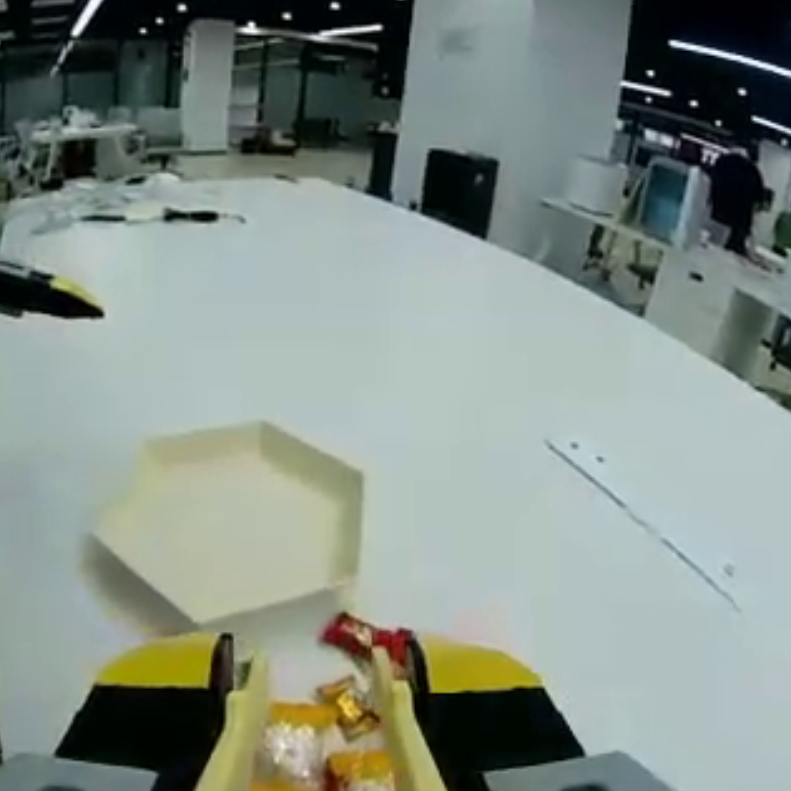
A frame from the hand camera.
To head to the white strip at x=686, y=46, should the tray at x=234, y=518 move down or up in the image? up
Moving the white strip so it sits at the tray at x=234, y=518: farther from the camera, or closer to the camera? closer
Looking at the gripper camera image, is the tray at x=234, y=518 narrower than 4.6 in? no
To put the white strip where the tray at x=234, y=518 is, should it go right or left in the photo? left
